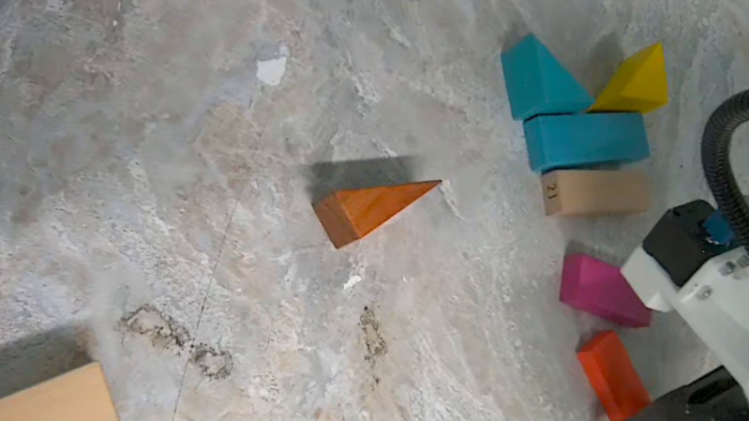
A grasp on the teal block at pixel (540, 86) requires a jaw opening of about 5 cm.
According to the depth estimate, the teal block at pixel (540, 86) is 37 cm from the camera.
